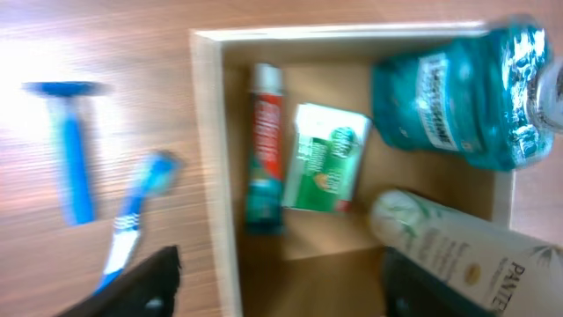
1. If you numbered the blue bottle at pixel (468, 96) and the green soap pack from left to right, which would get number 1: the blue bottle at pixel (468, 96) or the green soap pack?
the green soap pack
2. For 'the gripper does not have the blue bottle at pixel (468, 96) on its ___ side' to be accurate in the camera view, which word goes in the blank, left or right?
left
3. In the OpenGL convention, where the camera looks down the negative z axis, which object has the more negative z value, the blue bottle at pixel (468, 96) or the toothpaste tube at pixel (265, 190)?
the toothpaste tube
